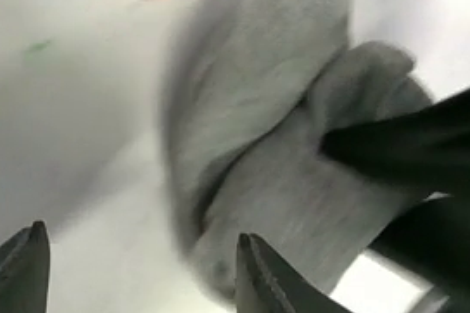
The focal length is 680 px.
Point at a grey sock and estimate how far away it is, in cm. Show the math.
Pixel: (284, 82)
Edges: (192, 243), (386, 45)
Apparent span = √((386 - 192)² + (243 - 45)²) = 277 px
Physical span ≈ 8.9 cm
Depth = focal length × physical span / apparent span = 680 × 8.9 / 277 = 21.8 cm
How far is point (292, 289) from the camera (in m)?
0.107
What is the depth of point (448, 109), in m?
0.198
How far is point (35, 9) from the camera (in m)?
0.157
